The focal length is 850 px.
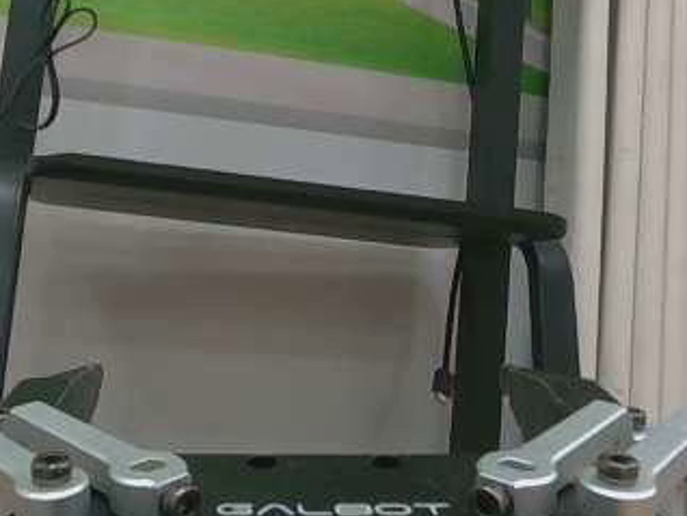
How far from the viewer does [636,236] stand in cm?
96.8

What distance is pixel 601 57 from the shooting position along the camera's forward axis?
0.97 meters

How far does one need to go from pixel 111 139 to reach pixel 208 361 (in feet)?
0.91

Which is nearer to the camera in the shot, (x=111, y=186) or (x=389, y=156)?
(x=111, y=186)

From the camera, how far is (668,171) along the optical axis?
0.98 meters

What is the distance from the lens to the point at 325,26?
1.01 m

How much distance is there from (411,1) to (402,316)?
1.282ft

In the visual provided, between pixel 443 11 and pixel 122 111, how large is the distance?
423 millimetres

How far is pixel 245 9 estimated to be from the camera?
976 mm

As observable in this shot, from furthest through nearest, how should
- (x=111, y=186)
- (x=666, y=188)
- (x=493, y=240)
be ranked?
1. (x=666, y=188)
2. (x=493, y=240)
3. (x=111, y=186)

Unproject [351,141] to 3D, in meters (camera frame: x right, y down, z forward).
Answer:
(0.008, -0.141, 1.017)

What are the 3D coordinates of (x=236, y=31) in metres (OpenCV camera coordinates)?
(-0.126, -0.268, 0.972)

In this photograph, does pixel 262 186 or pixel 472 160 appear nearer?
pixel 262 186

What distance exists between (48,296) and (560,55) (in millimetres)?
665

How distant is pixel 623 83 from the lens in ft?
3.19

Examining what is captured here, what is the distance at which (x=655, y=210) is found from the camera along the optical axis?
974 mm

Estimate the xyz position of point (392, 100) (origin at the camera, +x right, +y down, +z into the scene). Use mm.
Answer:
(58, -194, 1034)

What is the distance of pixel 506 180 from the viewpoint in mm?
949

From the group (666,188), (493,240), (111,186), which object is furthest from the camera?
(666,188)

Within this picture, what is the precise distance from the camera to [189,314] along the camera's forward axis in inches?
37.66

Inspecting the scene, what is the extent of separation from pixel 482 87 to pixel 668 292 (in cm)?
30.6

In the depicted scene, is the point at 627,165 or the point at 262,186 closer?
the point at 262,186

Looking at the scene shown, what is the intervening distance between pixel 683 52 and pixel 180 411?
70.8 centimetres
